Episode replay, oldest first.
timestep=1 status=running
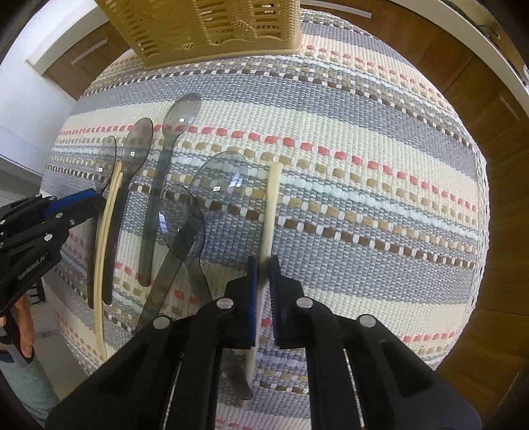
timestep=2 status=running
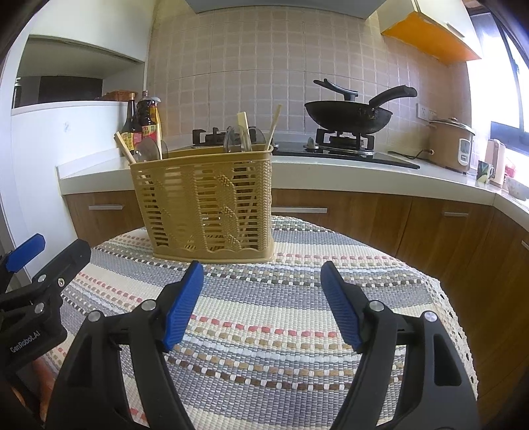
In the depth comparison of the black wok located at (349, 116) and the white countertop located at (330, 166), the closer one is the white countertop.
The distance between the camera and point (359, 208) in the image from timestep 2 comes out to 411 mm.
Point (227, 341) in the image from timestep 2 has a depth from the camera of 165 mm.
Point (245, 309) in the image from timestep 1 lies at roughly 79 mm from the camera.
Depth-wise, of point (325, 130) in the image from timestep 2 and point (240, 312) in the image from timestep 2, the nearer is point (240, 312) in the image from timestep 2.
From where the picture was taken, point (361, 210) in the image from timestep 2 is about 414 mm away.
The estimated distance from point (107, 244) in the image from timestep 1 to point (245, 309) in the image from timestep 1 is 149 mm.
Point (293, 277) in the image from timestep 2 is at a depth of 246 mm.
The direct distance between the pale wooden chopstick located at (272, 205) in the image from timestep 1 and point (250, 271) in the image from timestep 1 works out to 47 mm.
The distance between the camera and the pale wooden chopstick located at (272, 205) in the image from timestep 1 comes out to 133 mm.
